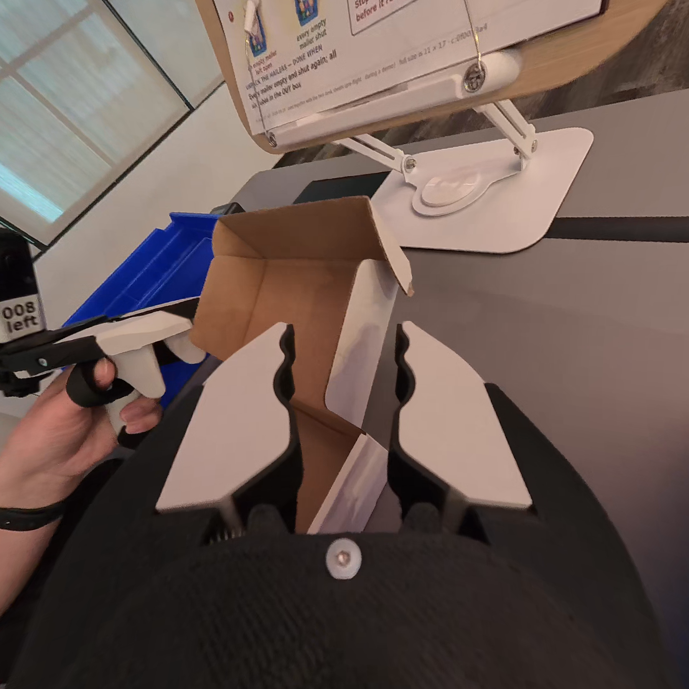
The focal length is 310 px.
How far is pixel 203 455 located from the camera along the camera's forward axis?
7.2 cm

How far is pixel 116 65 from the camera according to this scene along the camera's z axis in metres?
2.180

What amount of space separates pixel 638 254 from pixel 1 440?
9.779 ft

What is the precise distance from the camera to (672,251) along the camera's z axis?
20.0 cm

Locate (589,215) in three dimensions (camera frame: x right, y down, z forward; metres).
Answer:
(0.196, -0.103, 0.245)

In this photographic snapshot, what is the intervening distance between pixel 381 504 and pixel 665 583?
0.137 m

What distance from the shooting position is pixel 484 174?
32.0 centimetres

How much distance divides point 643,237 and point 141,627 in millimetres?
315

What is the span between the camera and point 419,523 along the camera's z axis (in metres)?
0.058

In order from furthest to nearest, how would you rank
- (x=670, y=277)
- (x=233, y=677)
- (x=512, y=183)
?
(x=512, y=183), (x=670, y=277), (x=233, y=677)

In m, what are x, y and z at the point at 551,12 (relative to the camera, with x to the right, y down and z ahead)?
(0.091, -0.146, 0.134)

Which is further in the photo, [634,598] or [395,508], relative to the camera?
[395,508]

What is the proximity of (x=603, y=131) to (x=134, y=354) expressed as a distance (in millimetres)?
441

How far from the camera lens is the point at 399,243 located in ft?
1.097

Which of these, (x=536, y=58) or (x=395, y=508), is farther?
(x=395, y=508)

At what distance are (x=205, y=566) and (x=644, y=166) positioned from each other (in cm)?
37.0

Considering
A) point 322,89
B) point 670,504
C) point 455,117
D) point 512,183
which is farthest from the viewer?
point 455,117

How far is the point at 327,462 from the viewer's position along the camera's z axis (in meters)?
0.239

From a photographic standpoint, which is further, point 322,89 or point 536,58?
point 322,89

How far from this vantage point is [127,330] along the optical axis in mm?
201

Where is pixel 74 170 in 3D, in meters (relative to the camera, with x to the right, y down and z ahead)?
(-1.881, -1.204, 2.165)

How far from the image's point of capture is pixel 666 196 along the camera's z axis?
0.221 m

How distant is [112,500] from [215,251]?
0.216 metres
